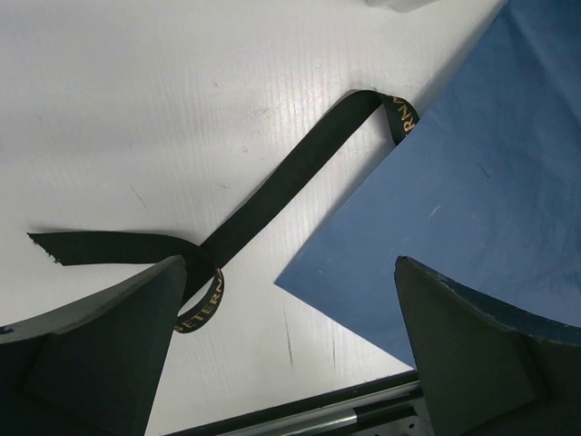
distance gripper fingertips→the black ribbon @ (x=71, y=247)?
It's 17.5 centimeters.
